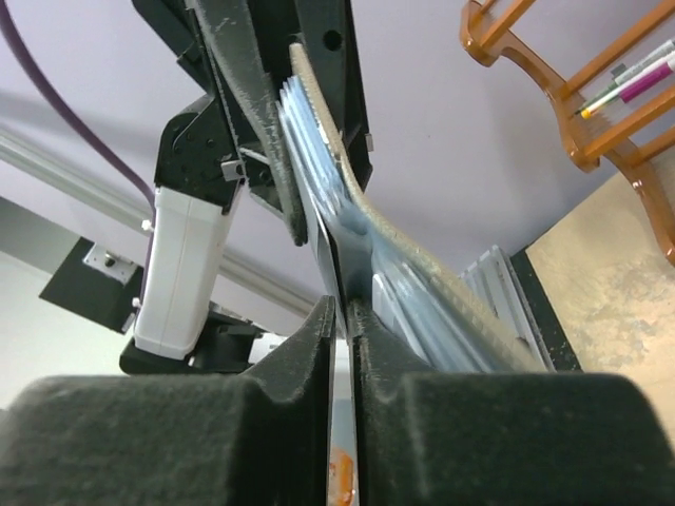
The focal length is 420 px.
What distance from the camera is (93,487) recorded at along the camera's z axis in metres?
0.029

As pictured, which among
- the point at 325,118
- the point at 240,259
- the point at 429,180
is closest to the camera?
the point at 325,118

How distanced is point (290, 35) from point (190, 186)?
0.168 meters

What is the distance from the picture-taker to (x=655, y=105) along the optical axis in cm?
33.6

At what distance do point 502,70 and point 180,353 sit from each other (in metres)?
0.509

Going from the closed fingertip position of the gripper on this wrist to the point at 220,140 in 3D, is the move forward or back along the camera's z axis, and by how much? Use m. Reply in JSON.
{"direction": "forward", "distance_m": 0.129}

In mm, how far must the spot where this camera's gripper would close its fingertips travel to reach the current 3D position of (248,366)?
303

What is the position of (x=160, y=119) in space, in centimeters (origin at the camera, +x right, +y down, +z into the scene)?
(-26.2, -19.8, 58.5)

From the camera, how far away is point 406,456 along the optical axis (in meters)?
0.034

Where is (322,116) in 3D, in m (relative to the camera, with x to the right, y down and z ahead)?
(-0.006, -0.041, 0.120)

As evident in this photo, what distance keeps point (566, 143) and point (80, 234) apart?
104.7cm

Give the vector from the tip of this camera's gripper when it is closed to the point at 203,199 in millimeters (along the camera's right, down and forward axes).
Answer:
(-107, -61, 167)

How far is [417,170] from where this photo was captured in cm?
62.3

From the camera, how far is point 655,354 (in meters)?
0.396

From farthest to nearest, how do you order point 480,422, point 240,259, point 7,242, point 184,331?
point 7,242, point 240,259, point 184,331, point 480,422

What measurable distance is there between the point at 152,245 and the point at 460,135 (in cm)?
43.6

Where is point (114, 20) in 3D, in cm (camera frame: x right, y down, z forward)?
(-28.5, -29.5, 50.7)

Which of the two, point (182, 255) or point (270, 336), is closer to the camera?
point (182, 255)

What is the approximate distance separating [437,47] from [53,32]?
1.604 feet

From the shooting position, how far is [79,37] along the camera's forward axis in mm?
523

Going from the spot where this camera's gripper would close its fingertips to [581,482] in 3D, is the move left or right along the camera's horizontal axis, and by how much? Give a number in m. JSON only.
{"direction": "right", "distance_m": 0.018}

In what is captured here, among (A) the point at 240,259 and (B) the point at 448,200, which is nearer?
(B) the point at 448,200

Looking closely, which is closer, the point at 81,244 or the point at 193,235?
the point at 193,235

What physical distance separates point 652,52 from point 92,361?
2.964m

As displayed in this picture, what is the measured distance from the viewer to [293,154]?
128 millimetres

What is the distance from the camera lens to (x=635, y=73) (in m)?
0.371

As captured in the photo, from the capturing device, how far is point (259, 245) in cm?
71.9
